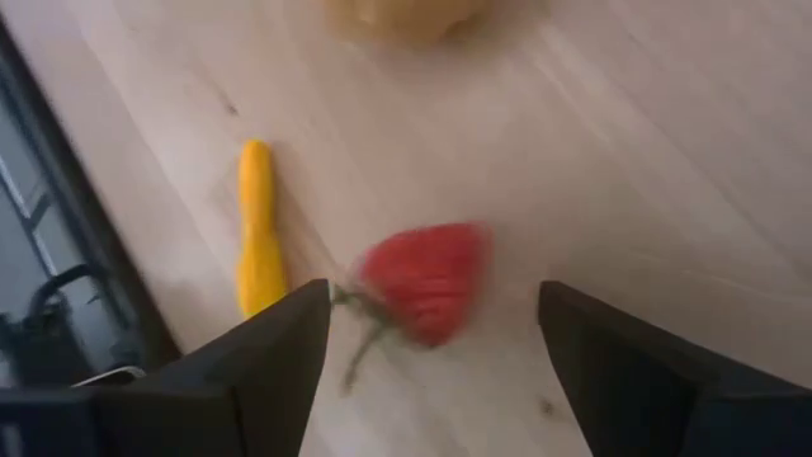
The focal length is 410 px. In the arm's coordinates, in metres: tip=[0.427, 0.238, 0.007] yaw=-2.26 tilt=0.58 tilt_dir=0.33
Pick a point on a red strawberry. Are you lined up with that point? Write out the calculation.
Red strawberry: pixel (425, 279)
Where the gripper would land: (445, 293)
Error right in the image ~ -0.005 m
Error up in the image ~ 0.003 m
Image right, in the arm's axes = (cos(yaw), sin(yaw)) = (cos(-2.26), sin(-2.26)) = (-0.636, -0.772)
Image up, in the arm's axes = (-sin(yaw), cos(yaw)) = (0.772, -0.636)
Move = error right * image right + error up * image up = -0.005 * (-0.636, -0.772) + 0.003 * (0.772, -0.636) = (0.005, 0.002) m
New position = tip + move = (0.427, 0.238) + (0.005, 0.002) = (0.432, 0.240) m
Distance to move = sqrt(0.005**2 + 0.002**2) = 0.005 m
Lined up (within 0.02 m)? 0.005 < 0.02, so yes
